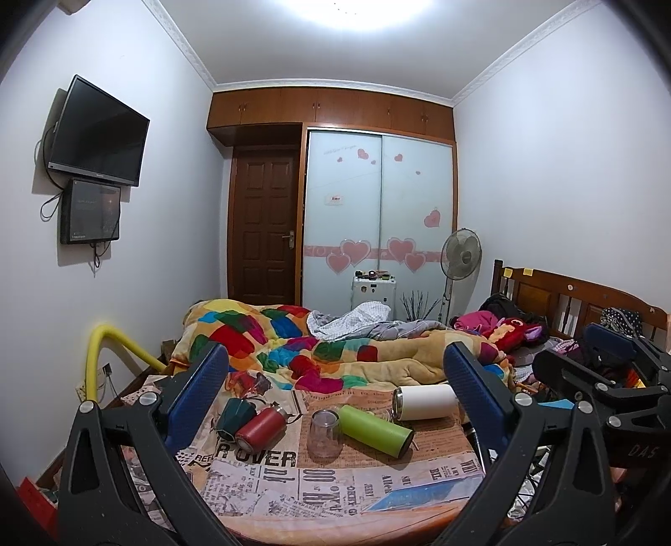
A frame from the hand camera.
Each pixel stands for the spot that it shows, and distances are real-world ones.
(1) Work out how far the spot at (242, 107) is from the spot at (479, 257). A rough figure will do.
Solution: about 2.6 metres
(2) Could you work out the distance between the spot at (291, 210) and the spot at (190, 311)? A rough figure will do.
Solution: about 2.0 metres
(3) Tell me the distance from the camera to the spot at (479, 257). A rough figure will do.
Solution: about 1.9 metres
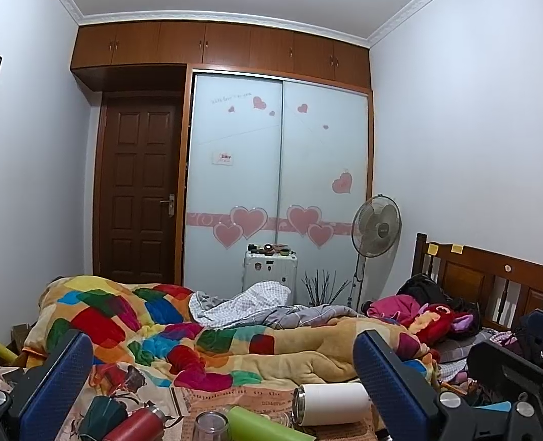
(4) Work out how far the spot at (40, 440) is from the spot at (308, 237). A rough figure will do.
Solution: about 2.5 metres
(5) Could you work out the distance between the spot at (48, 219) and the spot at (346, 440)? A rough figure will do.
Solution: about 2.3 metres
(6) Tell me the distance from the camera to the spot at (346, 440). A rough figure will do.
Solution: about 0.5 metres
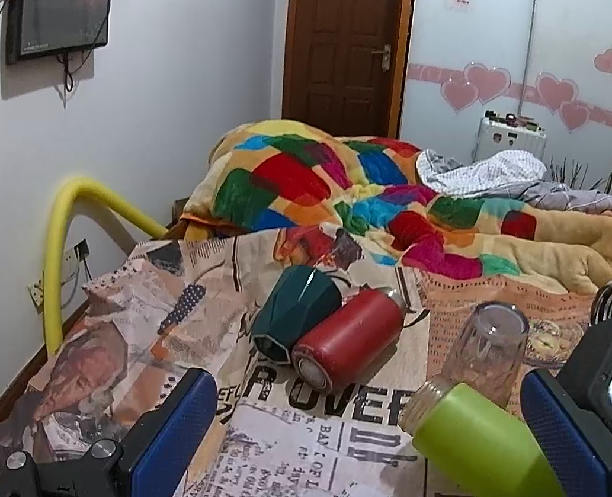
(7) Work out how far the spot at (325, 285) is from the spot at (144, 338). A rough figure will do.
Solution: about 0.3 metres
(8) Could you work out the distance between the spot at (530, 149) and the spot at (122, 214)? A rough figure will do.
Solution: about 1.9 metres
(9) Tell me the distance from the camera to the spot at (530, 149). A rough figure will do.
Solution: about 1.6 metres
